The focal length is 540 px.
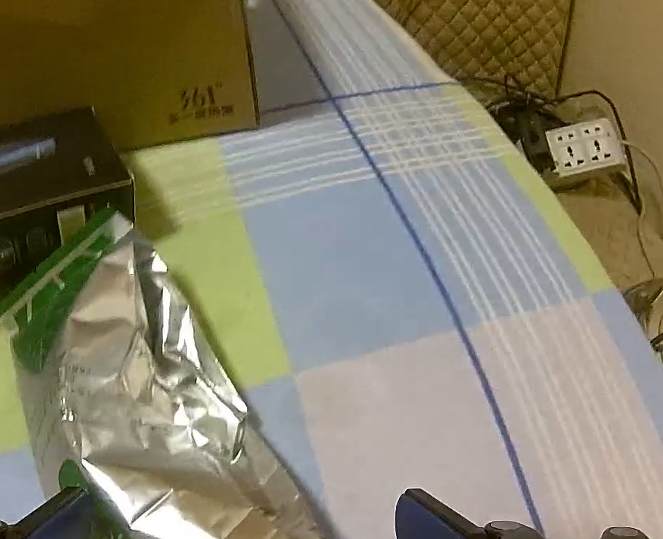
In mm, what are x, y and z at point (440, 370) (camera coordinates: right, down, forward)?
(45, 40, 216)

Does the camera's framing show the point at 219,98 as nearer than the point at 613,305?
No

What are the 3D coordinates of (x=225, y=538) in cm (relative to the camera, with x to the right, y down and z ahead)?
(-2.4, 6.5, 11.9)

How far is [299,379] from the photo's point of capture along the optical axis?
213 millimetres

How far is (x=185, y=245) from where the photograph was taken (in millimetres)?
257

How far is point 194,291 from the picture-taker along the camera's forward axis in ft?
0.786

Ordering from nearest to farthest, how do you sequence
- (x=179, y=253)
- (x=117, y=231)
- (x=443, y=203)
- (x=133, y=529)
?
1. (x=133, y=529)
2. (x=117, y=231)
3. (x=179, y=253)
4. (x=443, y=203)

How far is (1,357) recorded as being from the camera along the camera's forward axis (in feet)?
0.713

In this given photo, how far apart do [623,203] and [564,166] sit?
13.2cm

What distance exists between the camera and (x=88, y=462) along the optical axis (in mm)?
131

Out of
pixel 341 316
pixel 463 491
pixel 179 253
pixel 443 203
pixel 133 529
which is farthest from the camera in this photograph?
pixel 443 203

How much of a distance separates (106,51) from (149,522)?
0.740 ft

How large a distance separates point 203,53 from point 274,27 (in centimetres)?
15.2

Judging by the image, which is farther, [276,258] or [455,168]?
[455,168]

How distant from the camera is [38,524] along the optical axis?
3.41 inches

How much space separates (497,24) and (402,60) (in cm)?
51.0

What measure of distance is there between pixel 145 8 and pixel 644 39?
723 millimetres

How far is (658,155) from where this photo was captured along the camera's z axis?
2.269ft

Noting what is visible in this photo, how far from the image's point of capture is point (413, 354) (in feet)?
0.723

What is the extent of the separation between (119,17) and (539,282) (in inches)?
9.21

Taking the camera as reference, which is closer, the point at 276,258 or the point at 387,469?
the point at 387,469

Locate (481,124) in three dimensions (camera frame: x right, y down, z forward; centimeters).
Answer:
(9.3, -9.0, 32.0)

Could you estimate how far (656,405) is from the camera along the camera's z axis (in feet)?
0.678
